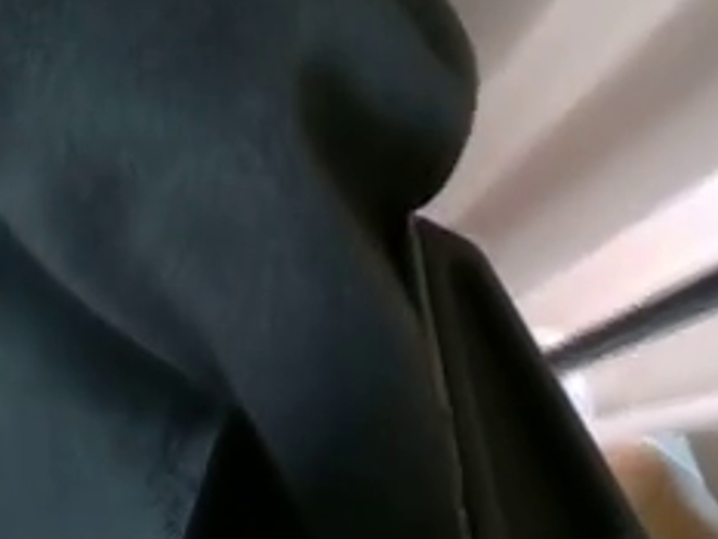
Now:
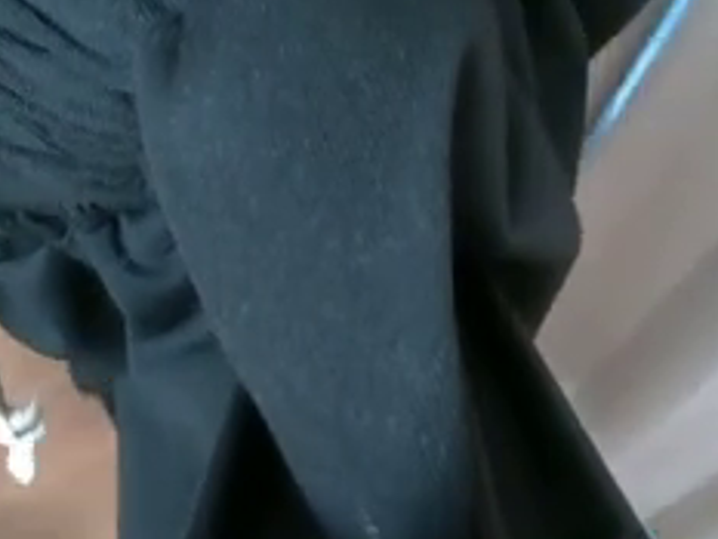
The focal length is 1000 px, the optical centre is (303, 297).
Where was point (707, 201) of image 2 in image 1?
out of view
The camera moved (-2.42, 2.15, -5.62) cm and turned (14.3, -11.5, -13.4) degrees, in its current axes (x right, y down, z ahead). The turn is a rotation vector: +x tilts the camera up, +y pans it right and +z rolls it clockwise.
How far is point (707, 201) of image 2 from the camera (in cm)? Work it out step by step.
Same point in image 1: out of view, so can't triangulate
Estimated depth ≈ 82.5 cm
